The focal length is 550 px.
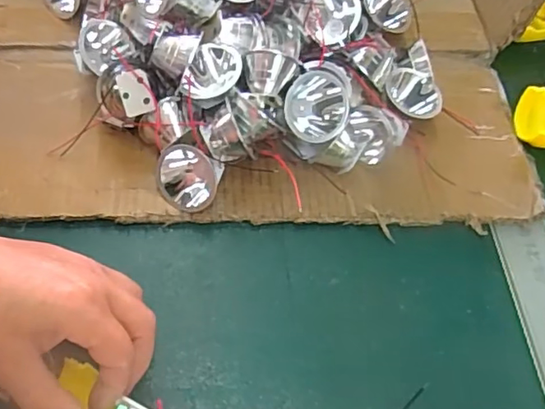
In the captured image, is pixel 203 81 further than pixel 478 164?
No

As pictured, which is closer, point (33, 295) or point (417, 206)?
point (33, 295)

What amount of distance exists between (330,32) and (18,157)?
25.0 centimetres

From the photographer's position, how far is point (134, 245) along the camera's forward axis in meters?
0.36

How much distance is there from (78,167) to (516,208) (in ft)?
1.00

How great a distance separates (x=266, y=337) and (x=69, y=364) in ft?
0.38

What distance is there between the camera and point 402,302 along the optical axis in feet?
1.19

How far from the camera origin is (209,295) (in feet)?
1.13

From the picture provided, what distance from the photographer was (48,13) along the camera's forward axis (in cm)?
42.0

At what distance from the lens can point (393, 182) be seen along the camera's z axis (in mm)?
395

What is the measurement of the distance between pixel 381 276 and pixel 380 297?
15 mm

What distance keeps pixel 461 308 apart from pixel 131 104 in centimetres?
24.7

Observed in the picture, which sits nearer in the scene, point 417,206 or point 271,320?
point 271,320

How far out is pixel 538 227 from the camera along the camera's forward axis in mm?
406

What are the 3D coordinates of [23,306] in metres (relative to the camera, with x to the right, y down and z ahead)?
(-0.109, 0.045, 0.232)

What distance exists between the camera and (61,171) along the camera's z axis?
0.36 metres

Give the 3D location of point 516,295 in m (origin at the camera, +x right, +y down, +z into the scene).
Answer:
(0.157, 0.059, 0.378)

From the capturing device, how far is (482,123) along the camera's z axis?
0.45m

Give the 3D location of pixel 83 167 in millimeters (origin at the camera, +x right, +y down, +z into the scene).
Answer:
(-131, -26, 369)

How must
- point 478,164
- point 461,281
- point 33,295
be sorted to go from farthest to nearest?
point 478,164 > point 461,281 > point 33,295

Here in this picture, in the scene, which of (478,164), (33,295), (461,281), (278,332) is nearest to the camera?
(33,295)

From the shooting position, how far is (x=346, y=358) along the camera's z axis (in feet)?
1.11

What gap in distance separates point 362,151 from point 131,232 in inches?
6.60
